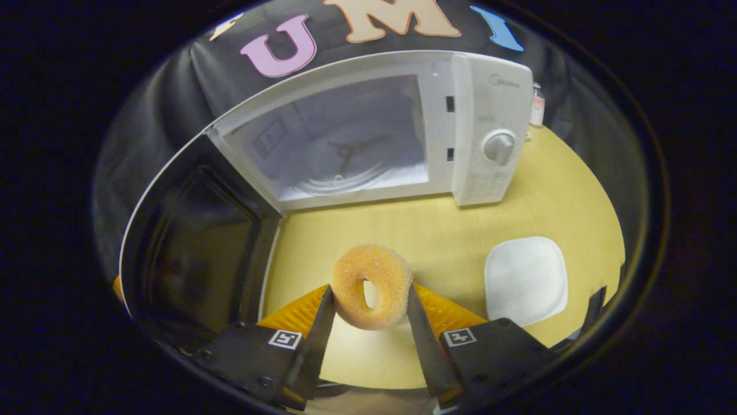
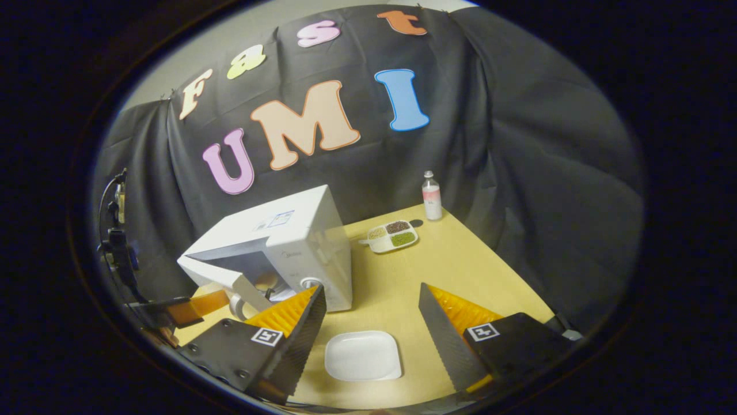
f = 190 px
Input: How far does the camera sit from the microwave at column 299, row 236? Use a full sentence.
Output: In camera coordinates, the microwave at column 299, row 236 has a depth of 10.3in.
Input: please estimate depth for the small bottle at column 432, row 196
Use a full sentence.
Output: The range from the camera to the small bottle at column 432, row 196 is 22.1in.
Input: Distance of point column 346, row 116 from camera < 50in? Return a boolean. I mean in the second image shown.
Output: true
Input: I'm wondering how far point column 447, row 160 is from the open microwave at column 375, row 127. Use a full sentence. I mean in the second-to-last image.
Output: As the crow flies, the open microwave at column 375, row 127 to point column 447, row 160 is 4.3in.
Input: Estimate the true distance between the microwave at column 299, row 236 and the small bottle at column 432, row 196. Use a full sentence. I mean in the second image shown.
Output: distance from the microwave at column 299, row 236 to the small bottle at column 432, row 196 is roughly 17.3in
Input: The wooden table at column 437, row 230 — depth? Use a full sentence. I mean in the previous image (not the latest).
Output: As far as I can tell, the wooden table at column 437, row 230 is 10.2in from the camera.
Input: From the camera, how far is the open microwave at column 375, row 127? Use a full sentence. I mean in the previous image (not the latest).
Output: The open microwave at column 375, row 127 is at a depth of 8.7in.
